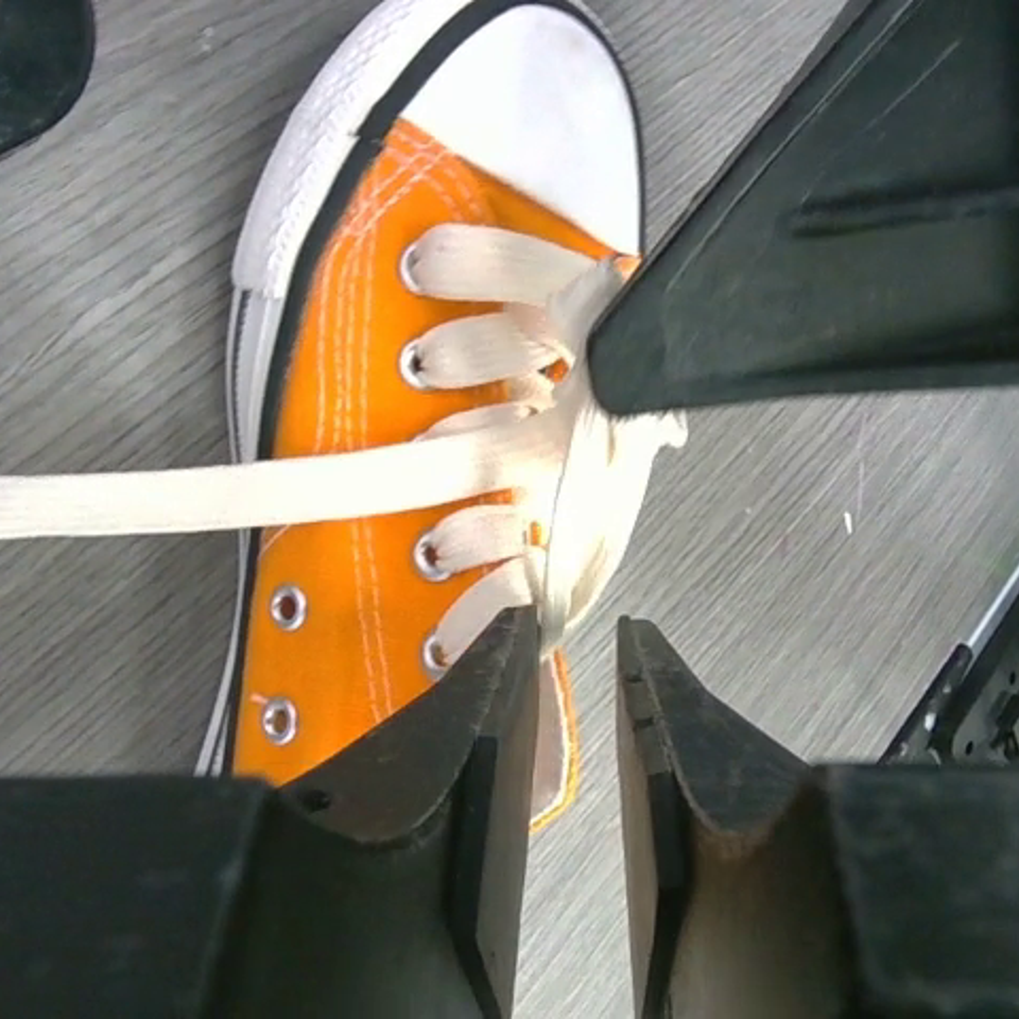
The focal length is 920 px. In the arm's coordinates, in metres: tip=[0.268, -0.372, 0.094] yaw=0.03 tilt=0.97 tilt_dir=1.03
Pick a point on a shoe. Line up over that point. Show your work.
Shoe: at (427, 493)
Going straight down, the gripper lands at: (546, 618)
Gap right in the image ≈ -0.014 m
Gap up in the image ≈ 0.020 m
Image right, in the arm's axes = (cos(yaw), sin(yaw)) = (cos(0.03), sin(0.03)) = (1.000, 0.030)
Image up, in the arm's axes = (-sin(yaw), cos(yaw)) = (-0.030, 1.000)
Move = gap right · image right + gap up · image up = -0.014 · (1.000, 0.030) + 0.020 · (-0.030, 1.000) = (-0.015, 0.020) m
New position = tip + move = (0.268, -0.372) + (-0.015, 0.020) = (0.253, -0.352) m
Distance to move = √((-0.015)² + 0.020²) = 0.025 m
Lined up already (within 0.02 m)? 0.025 ≥ 0.02, so no
